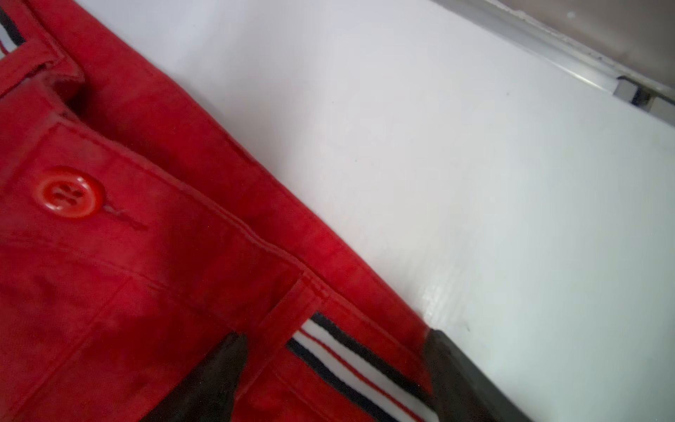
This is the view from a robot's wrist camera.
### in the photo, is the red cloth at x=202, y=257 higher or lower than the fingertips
higher

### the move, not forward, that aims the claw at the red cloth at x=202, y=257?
1.9 inches left; 1.3 inches up

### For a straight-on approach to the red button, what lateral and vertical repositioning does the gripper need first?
3.1 inches left; 2.3 inches up

